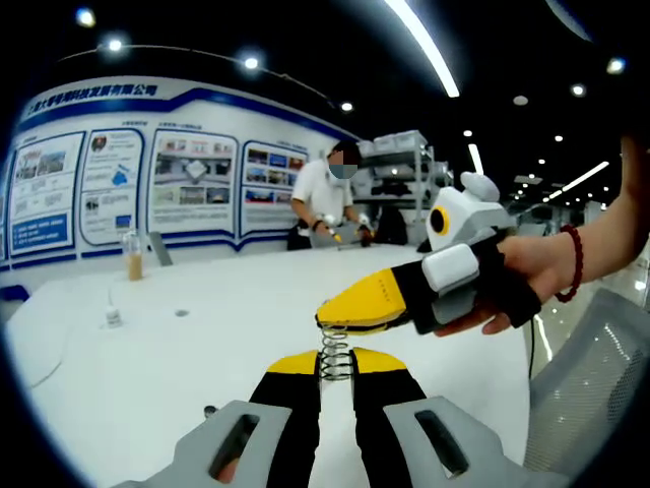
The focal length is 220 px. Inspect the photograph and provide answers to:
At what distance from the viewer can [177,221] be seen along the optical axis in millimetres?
1679

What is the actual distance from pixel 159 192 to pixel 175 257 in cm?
64.8

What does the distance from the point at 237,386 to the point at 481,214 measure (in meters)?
0.315

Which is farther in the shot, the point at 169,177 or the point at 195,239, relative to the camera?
the point at 195,239

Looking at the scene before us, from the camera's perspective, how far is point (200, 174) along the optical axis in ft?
5.829

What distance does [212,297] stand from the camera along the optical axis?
50.2cm

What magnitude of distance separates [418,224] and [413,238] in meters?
0.173

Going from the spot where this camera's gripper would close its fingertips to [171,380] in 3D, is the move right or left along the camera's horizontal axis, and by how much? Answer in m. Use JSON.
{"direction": "left", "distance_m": 0.213}

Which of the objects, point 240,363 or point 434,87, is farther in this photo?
point 434,87

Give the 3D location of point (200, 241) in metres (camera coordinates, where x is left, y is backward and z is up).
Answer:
(1.306, -1.897, 0.080)

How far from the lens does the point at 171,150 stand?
4.869ft

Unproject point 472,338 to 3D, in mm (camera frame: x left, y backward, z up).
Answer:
(-263, -310, -163)

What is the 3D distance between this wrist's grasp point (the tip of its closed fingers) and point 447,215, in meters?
0.143

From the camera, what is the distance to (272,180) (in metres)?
2.430

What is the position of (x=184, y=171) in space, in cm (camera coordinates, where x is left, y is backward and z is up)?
(141.1, -164.1, 75.5)

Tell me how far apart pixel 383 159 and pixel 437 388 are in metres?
2.707

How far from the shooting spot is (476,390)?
18.1 cm

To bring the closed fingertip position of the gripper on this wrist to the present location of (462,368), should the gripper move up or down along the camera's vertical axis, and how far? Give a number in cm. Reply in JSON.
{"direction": "down", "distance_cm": 11.3}

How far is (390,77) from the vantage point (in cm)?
215.3

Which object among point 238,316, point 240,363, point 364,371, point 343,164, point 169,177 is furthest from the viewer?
point 169,177

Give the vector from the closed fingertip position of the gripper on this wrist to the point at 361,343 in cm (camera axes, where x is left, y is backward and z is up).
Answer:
(-4.8, -21.9, -9.8)

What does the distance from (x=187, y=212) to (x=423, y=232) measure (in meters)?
2.485

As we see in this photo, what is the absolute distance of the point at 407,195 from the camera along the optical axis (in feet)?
7.172

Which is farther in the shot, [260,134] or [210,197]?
[260,134]

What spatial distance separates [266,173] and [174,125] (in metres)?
1.245

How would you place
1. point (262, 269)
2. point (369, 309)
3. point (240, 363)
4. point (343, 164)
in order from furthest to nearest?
point (343, 164) → point (262, 269) → point (240, 363) → point (369, 309)

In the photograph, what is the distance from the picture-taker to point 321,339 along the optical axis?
1.141 ft
